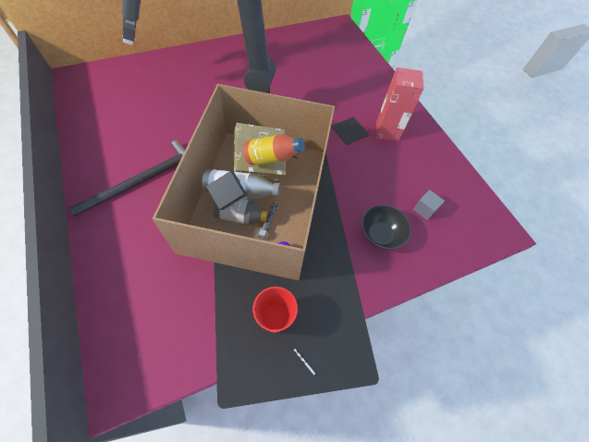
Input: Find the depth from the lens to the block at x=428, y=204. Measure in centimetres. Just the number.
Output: 83.0
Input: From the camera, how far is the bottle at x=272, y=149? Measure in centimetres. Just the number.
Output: 70.7
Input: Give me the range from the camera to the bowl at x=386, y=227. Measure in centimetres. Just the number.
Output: 84.1
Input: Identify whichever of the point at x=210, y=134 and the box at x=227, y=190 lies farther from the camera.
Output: point at x=210, y=134
